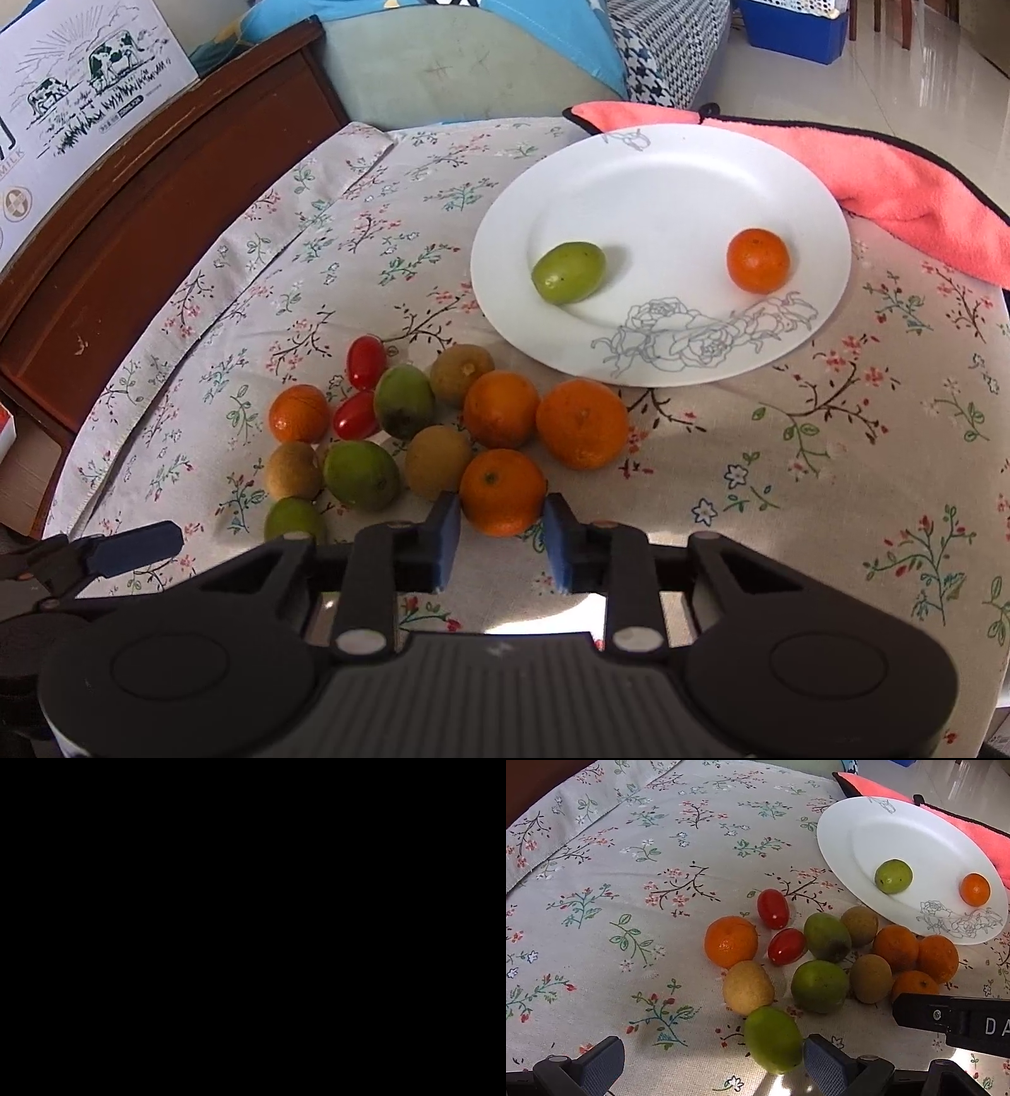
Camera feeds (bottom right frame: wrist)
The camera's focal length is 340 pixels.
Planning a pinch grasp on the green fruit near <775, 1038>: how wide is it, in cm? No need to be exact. 3
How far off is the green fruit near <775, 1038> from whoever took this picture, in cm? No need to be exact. 16
